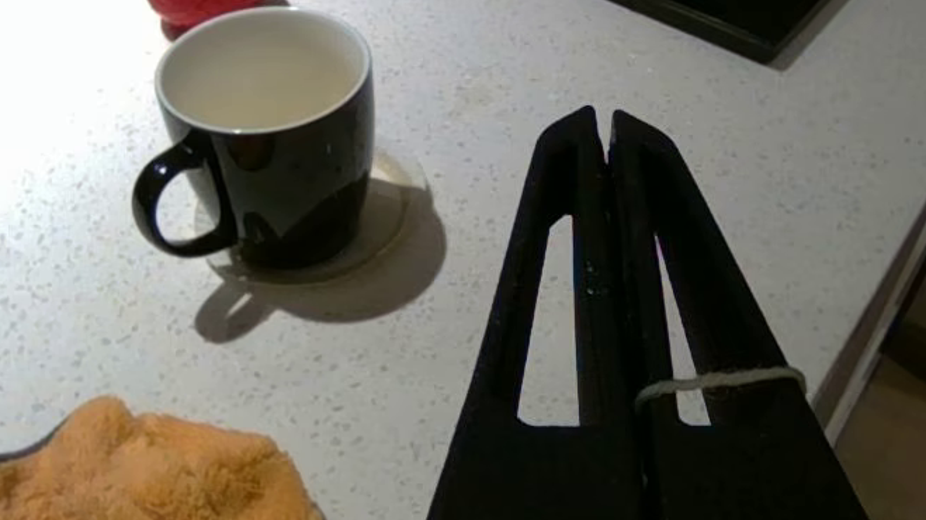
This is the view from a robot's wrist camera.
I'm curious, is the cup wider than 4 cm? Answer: yes
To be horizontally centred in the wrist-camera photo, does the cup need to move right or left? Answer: right
